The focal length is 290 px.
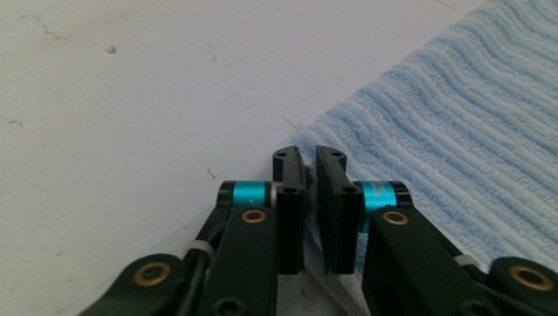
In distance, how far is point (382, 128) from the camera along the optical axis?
0.119m

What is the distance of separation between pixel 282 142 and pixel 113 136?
77mm

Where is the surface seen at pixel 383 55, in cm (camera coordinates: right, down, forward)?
(5.9, -5.8, 16.2)

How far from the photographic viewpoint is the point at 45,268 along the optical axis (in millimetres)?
99

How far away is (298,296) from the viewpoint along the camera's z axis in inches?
3.75

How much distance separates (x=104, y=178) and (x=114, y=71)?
2.61 inches

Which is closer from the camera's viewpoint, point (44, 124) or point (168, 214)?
point (168, 214)

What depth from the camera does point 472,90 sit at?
147 millimetres

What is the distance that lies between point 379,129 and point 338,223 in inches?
2.26

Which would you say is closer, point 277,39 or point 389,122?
point 389,122

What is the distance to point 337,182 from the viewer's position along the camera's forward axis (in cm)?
7.8

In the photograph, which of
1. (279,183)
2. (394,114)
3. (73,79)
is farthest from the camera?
(73,79)

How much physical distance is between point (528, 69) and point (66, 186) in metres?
0.233

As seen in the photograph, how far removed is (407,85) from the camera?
0.137m

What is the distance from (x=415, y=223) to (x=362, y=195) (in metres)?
0.015

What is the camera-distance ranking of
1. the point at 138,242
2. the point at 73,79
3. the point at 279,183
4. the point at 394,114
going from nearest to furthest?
the point at 279,183 → the point at 138,242 → the point at 394,114 → the point at 73,79

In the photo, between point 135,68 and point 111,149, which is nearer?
point 111,149

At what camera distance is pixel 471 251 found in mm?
89

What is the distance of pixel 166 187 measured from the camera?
4.56 inches

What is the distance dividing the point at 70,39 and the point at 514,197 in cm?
23.7

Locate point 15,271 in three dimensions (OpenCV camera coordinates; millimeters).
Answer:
(-90, 39, 98)

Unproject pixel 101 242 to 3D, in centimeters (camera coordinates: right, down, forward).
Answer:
(-6.5, 3.1, 10.4)

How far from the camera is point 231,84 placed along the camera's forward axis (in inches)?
5.82
